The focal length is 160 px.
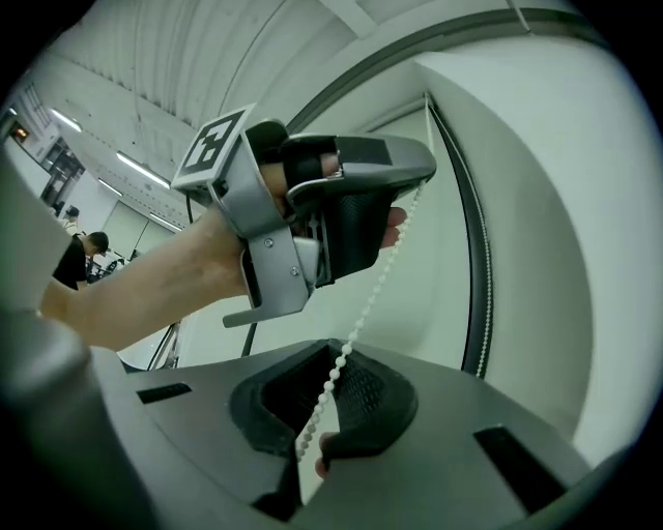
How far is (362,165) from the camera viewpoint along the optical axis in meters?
0.09

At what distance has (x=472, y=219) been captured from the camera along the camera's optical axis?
9.43 inches

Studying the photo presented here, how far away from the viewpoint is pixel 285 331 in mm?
388

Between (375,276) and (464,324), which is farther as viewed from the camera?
(375,276)

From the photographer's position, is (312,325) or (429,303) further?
(312,325)

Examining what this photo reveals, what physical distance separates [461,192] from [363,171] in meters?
0.33

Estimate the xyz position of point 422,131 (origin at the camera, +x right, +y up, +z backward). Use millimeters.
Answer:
(320, 463, -407)

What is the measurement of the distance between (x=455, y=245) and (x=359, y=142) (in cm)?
25.2

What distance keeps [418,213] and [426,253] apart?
0.10 m

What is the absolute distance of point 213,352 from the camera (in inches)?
20.00

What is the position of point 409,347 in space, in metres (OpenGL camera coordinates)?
(0.123, -0.131, -0.213)

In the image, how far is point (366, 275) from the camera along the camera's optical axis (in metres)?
0.32

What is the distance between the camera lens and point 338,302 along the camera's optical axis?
330mm

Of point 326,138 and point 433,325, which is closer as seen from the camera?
point 326,138

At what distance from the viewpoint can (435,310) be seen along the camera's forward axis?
0.692 ft

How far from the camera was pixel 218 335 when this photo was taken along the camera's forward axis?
53.1 centimetres

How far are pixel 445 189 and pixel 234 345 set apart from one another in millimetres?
812

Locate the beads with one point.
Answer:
[335, 375]
